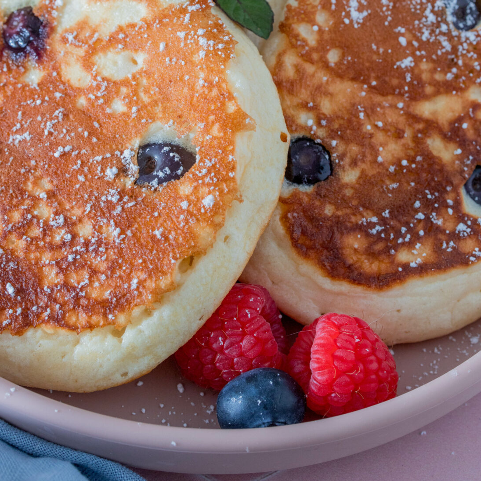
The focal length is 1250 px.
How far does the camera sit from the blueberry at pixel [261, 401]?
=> ~20.8 centimeters
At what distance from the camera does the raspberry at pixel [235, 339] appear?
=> ~21.5 centimeters
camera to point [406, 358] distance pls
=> ~22.9 centimeters
